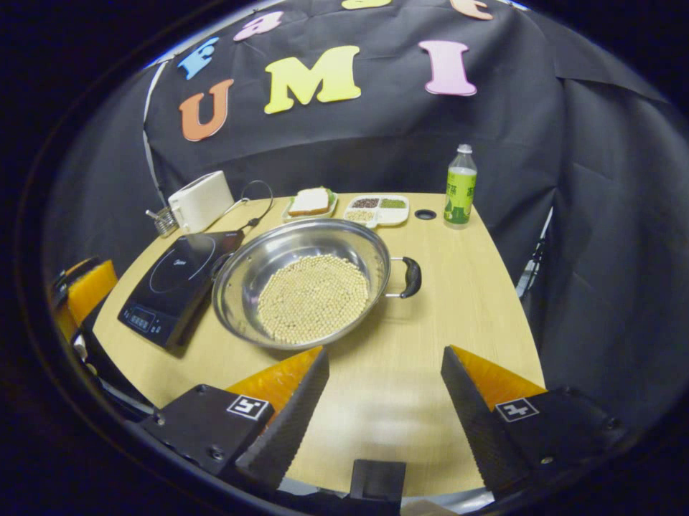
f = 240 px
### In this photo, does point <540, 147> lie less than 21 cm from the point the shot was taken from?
No.

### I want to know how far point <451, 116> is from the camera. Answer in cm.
55.4

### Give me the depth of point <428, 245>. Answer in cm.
43.9

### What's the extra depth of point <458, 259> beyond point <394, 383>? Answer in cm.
15.6

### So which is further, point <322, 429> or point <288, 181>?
point <288, 181>

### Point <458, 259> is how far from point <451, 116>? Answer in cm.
56.5

